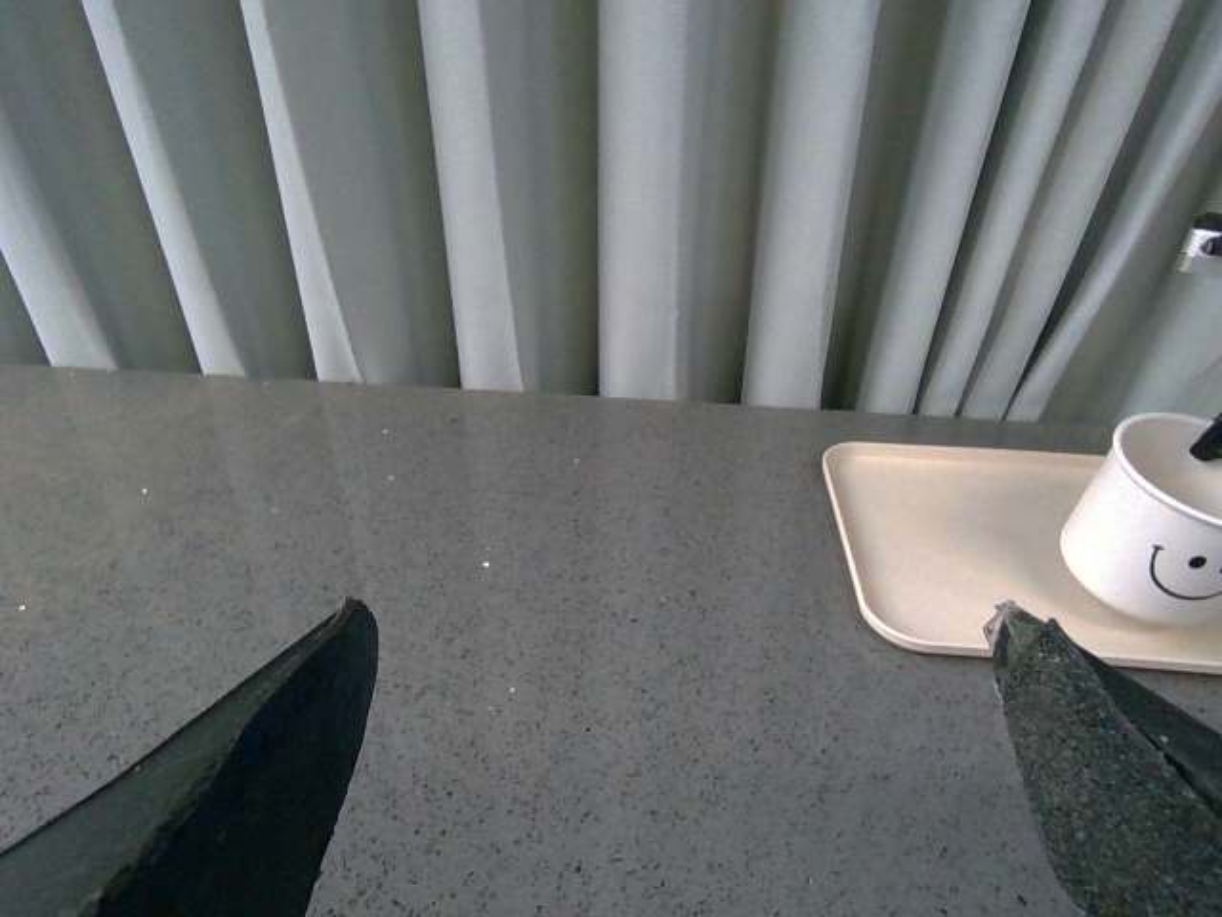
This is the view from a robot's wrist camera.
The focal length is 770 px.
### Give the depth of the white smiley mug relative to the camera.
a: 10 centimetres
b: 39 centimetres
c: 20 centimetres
b

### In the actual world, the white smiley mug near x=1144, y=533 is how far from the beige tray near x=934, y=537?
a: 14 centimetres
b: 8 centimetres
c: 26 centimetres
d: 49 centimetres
a

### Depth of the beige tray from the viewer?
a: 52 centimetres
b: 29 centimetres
a

